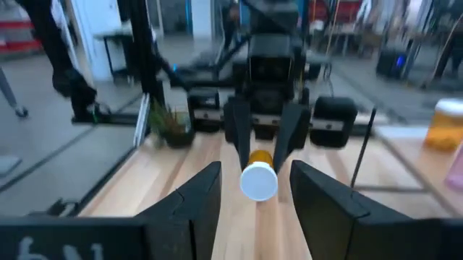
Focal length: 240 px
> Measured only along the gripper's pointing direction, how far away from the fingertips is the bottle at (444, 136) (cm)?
21.4 cm along the approach axis.
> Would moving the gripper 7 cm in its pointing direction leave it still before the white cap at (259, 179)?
No.
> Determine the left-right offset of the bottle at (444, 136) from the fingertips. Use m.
It comes to 0.289 m right.
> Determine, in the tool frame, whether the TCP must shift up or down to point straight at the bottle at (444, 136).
You'd move down.
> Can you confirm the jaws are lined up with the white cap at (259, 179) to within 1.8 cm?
No.
